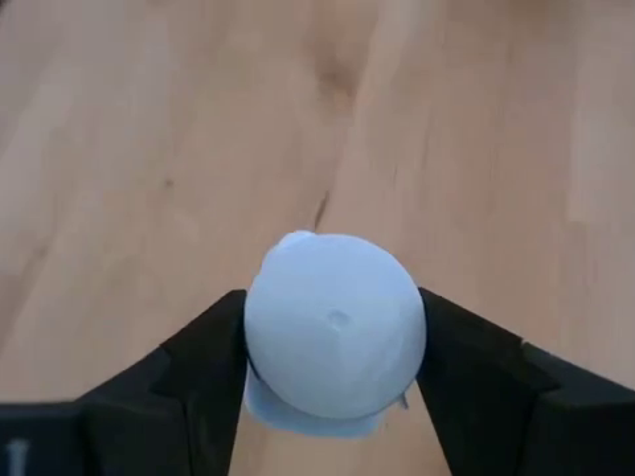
Operator: Could you tell me how far apart the point at x=328, y=168 and the point at x=422, y=284 really are, in m? Number only.
Robot: 0.086
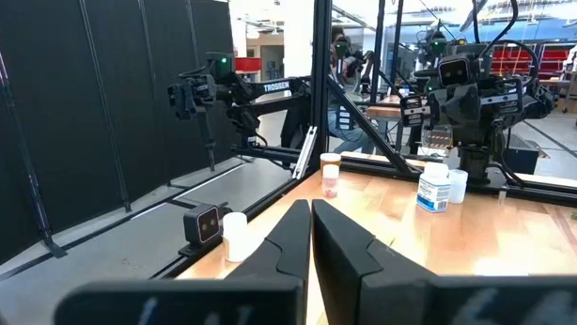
Operator: Could you tell me how far apart the point at x=313, y=172 and the point at x=132, y=221 really are, in m? Number only.
Robot: 2.240
